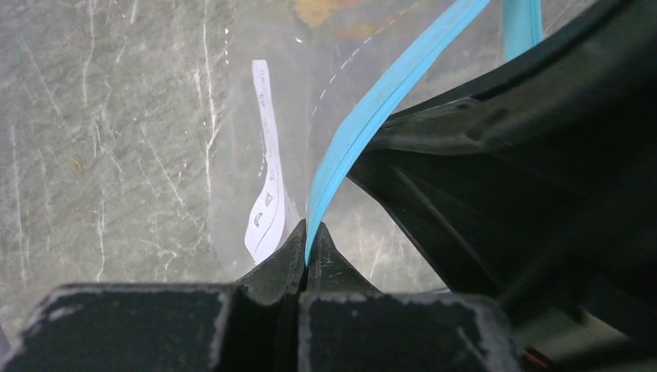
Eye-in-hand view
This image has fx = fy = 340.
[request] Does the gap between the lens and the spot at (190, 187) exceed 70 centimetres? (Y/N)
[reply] N
